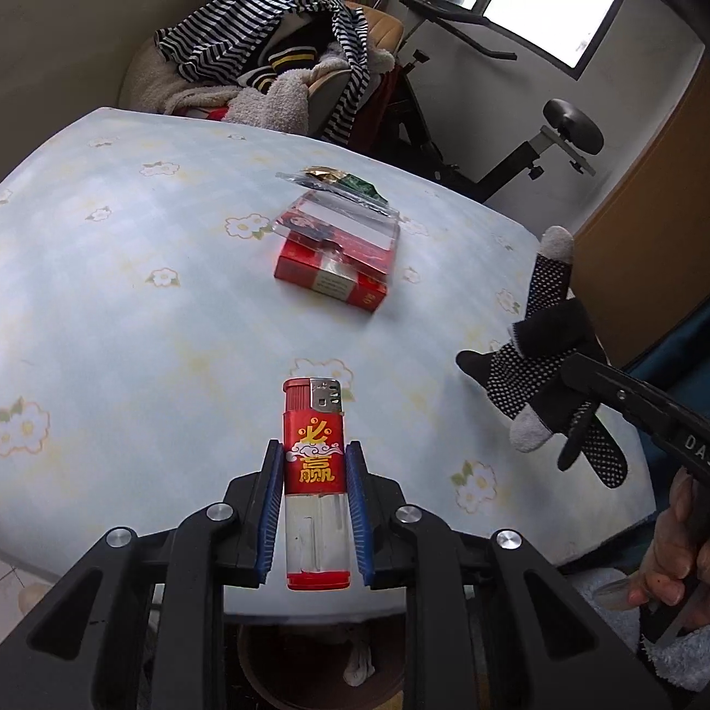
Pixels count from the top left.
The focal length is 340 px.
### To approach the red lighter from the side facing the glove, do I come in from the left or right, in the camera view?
right

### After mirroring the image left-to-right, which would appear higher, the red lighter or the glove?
the glove

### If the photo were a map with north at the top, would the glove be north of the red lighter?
yes

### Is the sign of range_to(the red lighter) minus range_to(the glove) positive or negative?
negative

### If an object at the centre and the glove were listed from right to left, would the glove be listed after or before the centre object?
before

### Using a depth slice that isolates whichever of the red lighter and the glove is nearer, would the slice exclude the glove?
yes

